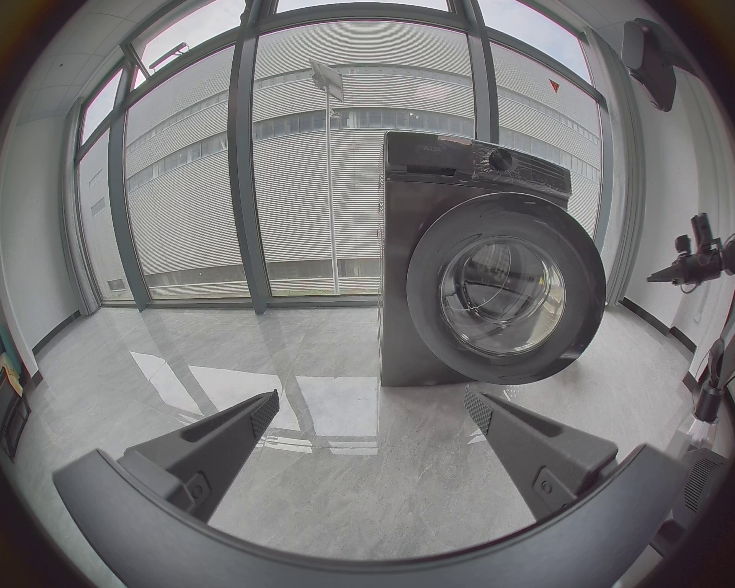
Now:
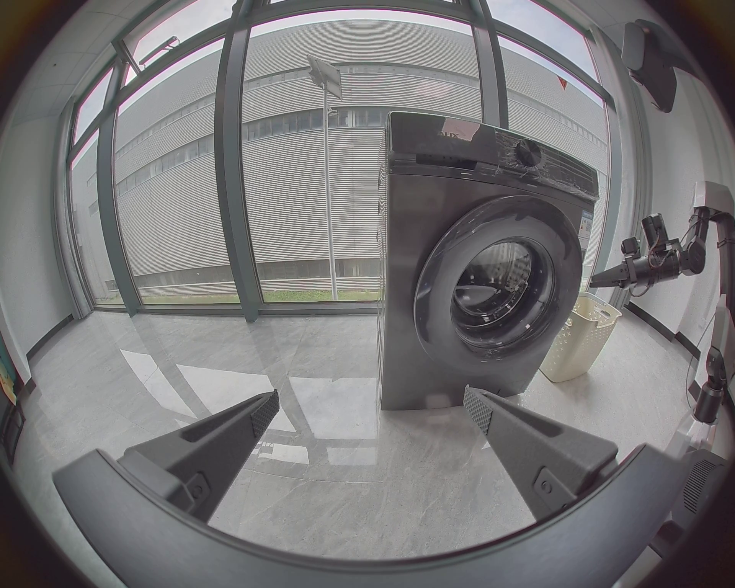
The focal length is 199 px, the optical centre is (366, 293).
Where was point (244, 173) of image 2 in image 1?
[253, 175]
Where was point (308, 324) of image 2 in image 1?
[313, 315]
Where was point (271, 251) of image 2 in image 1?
[277, 251]
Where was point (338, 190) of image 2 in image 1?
[341, 191]
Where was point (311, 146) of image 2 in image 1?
[317, 151]
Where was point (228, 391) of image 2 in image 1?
[241, 374]
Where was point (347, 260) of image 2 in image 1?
[349, 261]
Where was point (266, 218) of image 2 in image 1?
[273, 218]
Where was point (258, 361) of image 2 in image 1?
[267, 348]
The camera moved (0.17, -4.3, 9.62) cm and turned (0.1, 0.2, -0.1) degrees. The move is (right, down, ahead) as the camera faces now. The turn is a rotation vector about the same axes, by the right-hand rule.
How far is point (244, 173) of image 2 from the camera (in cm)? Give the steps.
Match in image 1: (253, 175)
Lens distortion: too large to triangulate
Estimated depth: about 92.7 cm
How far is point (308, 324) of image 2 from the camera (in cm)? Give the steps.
Match in image 1: (313, 315)
Lens distortion: small
With the camera's turn undone = (313, 315) rotated by (-0.1, -0.2, 0.1) degrees = (312, 315)
Disparity in y = 315 - 324 = -9 px, too small to triangulate
Estimated depth: about 115.2 cm
